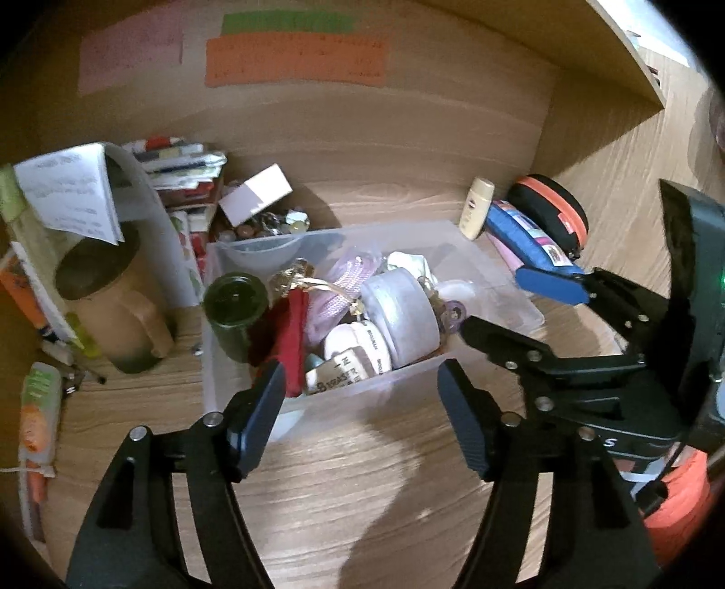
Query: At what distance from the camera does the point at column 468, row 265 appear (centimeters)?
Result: Looks like 28.0 centimeters.
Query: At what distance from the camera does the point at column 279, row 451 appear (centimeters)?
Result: Looks like 17.3 centimeters.
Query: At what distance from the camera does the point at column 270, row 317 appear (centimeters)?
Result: Looks like 16.2 centimeters.
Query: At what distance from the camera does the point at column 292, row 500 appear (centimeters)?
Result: Looks like 14.7 centimeters.
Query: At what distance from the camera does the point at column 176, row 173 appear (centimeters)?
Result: Looks like 18.2 centimeters.
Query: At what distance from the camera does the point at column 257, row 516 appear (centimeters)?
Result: Looks like 13.3 centimeters.
